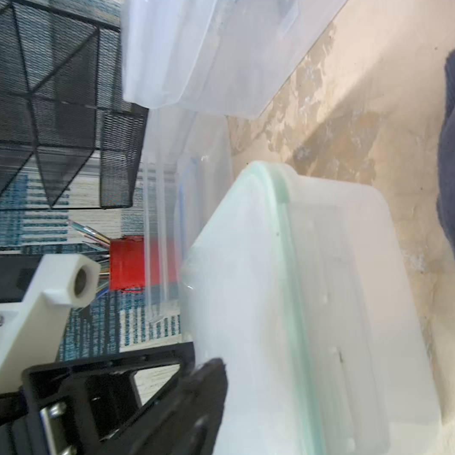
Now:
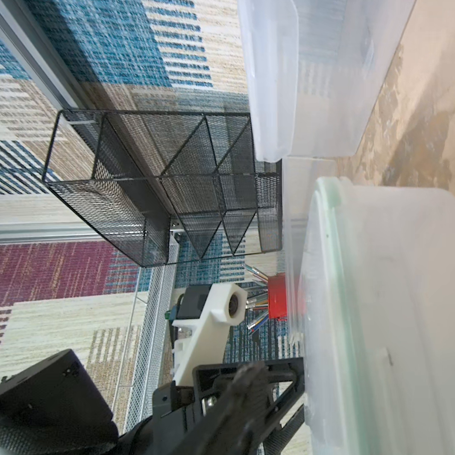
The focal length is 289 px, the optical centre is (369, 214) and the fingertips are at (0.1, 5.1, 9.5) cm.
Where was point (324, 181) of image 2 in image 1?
[266, 168]
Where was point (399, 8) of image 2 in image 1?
out of view
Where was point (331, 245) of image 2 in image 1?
[281, 245]
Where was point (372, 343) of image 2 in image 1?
[324, 343]
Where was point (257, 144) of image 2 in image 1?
[130, 81]
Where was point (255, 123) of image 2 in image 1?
[133, 55]
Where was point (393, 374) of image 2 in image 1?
[343, 370]
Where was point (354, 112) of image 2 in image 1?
[261, 70]
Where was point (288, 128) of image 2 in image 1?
[182, 74]
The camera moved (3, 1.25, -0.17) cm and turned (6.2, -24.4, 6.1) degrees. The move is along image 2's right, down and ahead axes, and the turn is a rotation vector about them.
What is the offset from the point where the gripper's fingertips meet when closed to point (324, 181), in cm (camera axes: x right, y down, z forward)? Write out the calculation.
Same point in image 1: (266, 168)
Lens distortion: small
Corrected for the turn = (266, 168) rotated by (-6.2, 24.4, -6.1) degrees = (391, 206)
Disparity in x = 391 − 324 = 67 px
Pixels from centre = 391 − 369 = 22 px
Depth = (focal length × move right − pixels from centre × move ahead) / disparity = (289 × 3 − 22 × (-0.17)) / 67 = (867 − (-3.74)) / 67 = 870.74 / 67 = 13.0 cm
Right of the camera = (x − centre x) × depth / focal length = (324 − 369) × 13.0 / 289 = -2.0 cm
Down from the camera = (y − centre y) × depth / focal length = (181 − 214) × 13.0 / 289 = -1.5 cm
From the fingertips = (right, down, depth) − fingertips = (-2.0, -1.5, 13.0) − (0.1, 5.1, 9.5) = (-2.1, -6.6, 3.5) cm
Would the fingertips close on that exact spot? no
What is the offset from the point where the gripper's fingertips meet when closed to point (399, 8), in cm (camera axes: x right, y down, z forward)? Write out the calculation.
Same point in image 1: out of view, so can't triangulate
Depth ≈ 19.8 cm
Right of the camera ≈ 2.1 cm
Down from the camera ≈ -13.2 cm
From the fingertips = (right, down, depth) − fingertips = (2.1, -13.2, 19.8) − (0.1, 5.1, 9.5) = (2.0, -18.3, 10.3) cm
Would the fingertips close on that exact spot? no
